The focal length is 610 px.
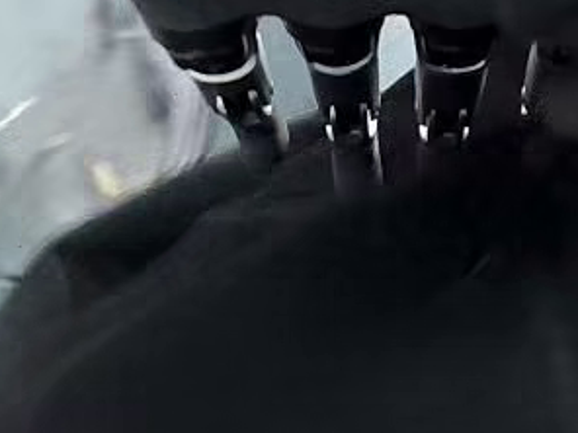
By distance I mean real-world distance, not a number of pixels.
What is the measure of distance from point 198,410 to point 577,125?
0.118m

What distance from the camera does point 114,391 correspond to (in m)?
0.162

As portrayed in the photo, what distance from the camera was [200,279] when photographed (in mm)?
165

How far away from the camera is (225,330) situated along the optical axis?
15.7cm

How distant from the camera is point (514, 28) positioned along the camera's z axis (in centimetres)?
7.1

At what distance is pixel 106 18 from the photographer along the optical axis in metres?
0.342

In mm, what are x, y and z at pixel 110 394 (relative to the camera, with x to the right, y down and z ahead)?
(-45, 46, 162)

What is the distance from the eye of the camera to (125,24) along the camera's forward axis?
34.3 centimetres

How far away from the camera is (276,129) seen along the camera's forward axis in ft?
0.499

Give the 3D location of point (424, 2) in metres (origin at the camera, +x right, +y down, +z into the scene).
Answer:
(0.018, -0.028, 0.080)

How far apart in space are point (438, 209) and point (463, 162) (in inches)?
0.50

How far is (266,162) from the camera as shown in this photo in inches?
6.45

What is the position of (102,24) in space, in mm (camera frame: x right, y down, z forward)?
(-91, -95, 343)

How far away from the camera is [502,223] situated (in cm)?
13.6
